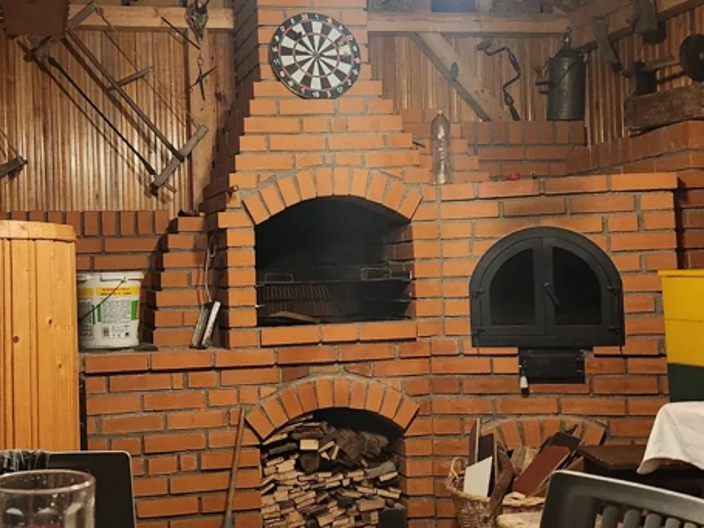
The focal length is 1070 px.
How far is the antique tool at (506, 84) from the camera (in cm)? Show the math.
Edges: (483, 41), (520, 120)
Physical size across the view ≈ 44.4 cm
Size in pixels = √((520 - 483)² + (120 - 41)²) = 87 px
Distance = focal length × physical size / size in pixels = 1070 × 44.4 / 87 = 546.1 cm
